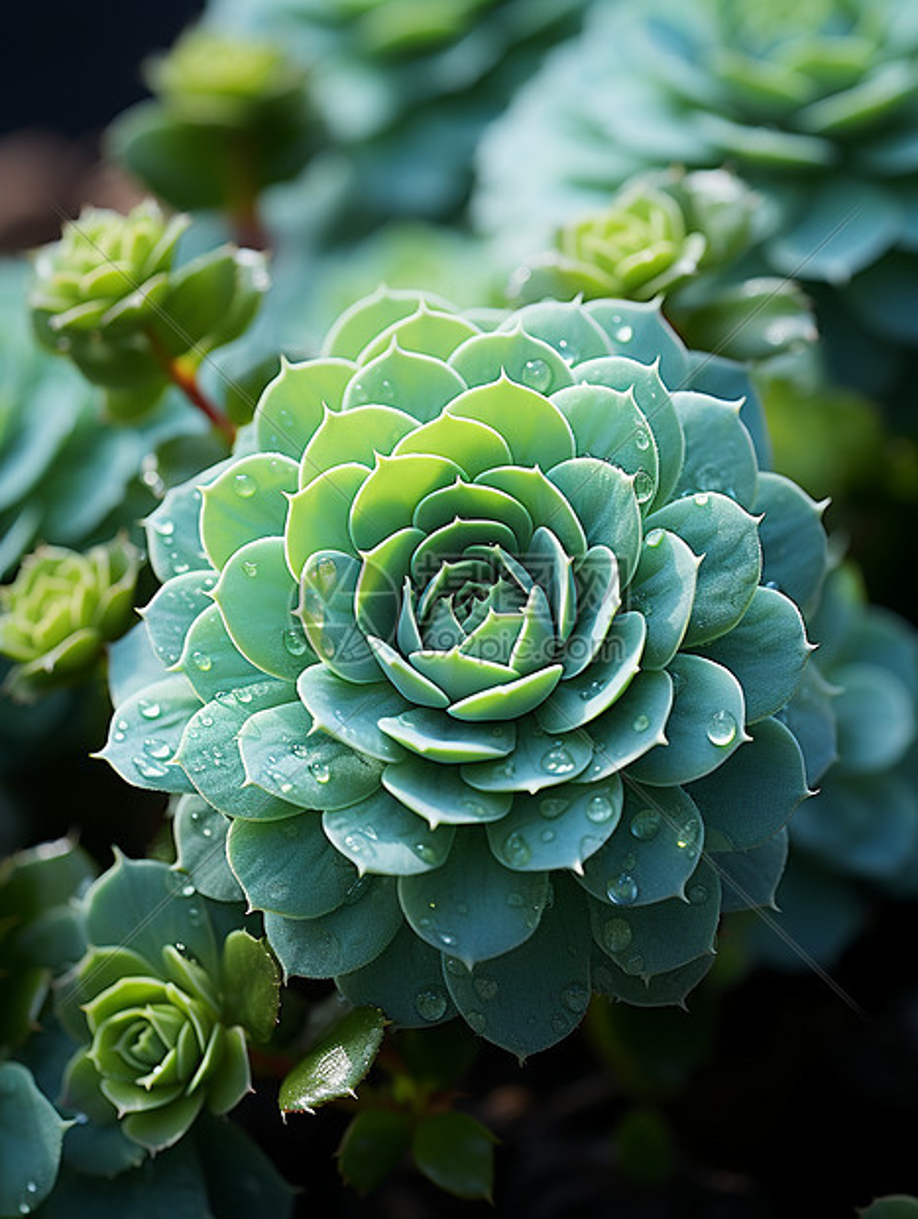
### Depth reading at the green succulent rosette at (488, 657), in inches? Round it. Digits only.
11

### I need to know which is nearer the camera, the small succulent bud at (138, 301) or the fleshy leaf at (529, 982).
fleshy leaf

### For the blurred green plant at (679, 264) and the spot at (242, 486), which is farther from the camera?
blurred green plant at (679, 264)

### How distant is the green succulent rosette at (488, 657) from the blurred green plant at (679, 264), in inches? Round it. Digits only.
4

